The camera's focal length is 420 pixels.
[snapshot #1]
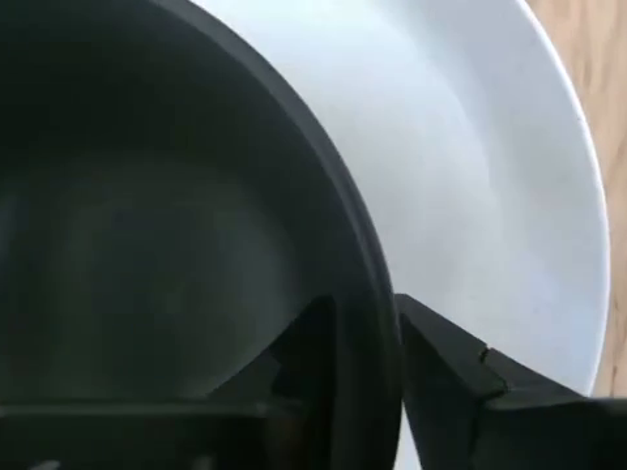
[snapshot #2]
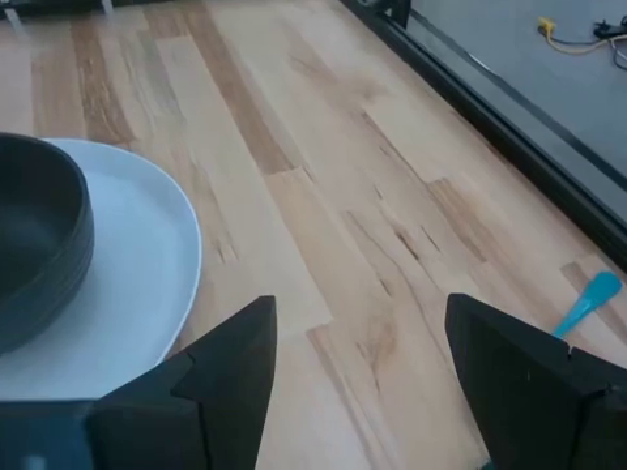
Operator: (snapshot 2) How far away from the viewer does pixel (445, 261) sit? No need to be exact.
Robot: 318mm
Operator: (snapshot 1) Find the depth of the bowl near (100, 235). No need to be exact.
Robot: 138mm
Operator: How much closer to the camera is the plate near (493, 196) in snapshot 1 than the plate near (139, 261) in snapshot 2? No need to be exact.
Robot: 167mm
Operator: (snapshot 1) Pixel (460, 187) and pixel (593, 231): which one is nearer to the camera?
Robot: pixel (593, 231)
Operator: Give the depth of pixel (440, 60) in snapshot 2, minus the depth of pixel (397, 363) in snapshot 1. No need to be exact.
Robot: 404mm
